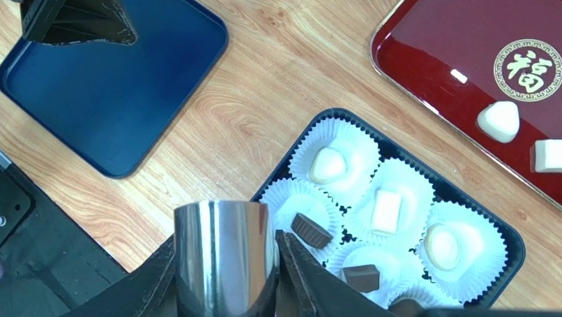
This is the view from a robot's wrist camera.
Question: camera to the red tray @ <471, 36> longer than camera to the dark box @ <516, 253>?
Answer: yes

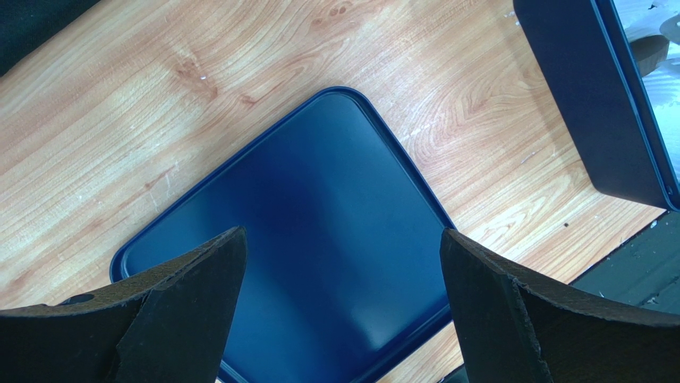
Question: camera to point <546, 114> longer than camera to point <115, 38>?
Answer: yes

